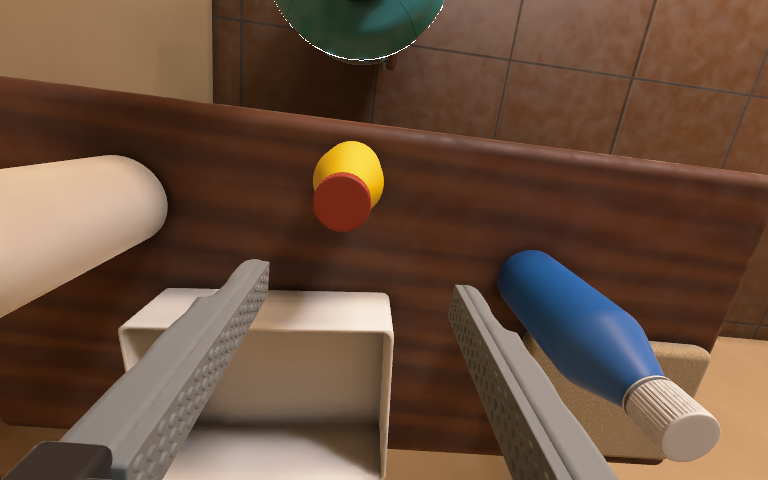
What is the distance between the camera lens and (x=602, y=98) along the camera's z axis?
1.127 m

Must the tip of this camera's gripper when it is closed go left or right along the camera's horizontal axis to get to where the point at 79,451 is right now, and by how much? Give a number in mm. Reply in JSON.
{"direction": "left", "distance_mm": 42}

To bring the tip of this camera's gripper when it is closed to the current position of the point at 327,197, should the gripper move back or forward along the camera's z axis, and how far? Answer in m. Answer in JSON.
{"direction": "forward", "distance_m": 0.049}

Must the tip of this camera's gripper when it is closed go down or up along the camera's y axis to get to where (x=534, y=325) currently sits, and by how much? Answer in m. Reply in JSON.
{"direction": "down", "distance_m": 0.050}

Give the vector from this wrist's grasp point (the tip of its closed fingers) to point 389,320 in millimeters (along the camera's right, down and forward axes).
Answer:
(15, 54, 187)

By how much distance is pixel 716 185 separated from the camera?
1.280ft

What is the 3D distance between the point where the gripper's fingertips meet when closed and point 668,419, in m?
0.183

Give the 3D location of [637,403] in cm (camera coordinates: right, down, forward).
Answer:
(15.0, 9.7, 22.1)

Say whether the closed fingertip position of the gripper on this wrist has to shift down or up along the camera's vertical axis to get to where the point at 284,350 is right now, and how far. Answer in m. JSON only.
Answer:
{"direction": "down", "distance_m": 0.102}

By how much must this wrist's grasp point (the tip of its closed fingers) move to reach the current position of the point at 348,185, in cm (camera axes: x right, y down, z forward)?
(-1.0, -5.3, 4.7)

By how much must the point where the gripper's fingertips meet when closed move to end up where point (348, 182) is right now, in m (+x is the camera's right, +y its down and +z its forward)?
(-0.010, -0.055, 0.047)

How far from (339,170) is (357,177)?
2.8 centimetres

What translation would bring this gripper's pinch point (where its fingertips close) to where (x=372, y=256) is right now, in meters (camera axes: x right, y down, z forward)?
(-0.002, -0.005, 0.231)

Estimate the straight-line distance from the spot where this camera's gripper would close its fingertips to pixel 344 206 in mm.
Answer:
67

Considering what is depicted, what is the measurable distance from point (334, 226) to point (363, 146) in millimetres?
125

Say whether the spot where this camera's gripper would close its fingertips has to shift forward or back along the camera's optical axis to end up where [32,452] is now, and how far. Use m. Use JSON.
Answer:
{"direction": "back", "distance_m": 0.104}

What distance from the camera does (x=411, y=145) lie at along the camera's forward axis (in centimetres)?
36.4

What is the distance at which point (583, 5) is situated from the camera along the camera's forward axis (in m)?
1.049

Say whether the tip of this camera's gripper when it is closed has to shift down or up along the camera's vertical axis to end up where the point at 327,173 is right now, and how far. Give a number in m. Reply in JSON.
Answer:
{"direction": "up", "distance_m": 0.067}
